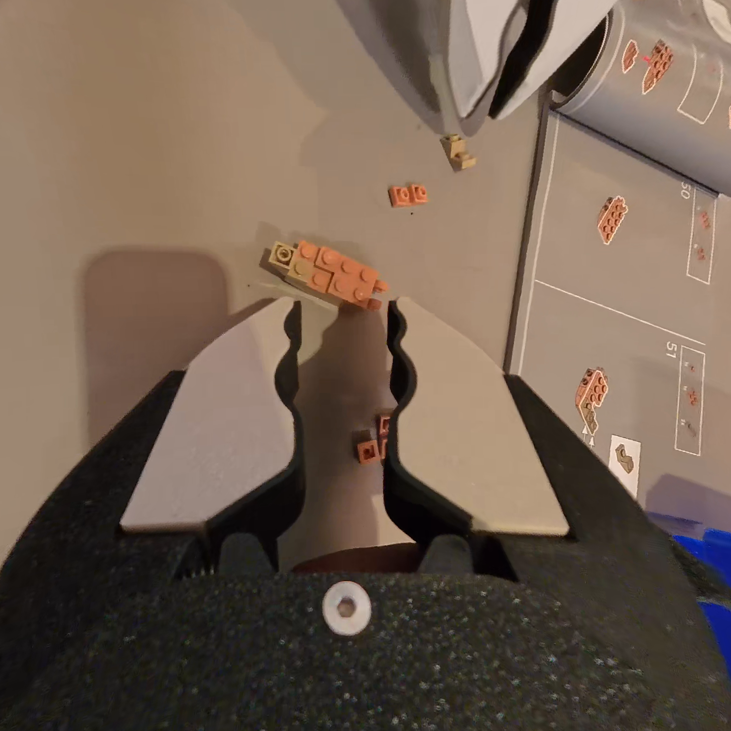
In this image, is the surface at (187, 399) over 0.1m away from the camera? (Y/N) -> N.
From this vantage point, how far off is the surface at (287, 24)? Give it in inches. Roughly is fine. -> Close to 6in.
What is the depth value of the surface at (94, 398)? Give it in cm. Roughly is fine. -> Around 13cm.
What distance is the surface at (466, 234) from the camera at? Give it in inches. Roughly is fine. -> It's roughly 7in from the lens.
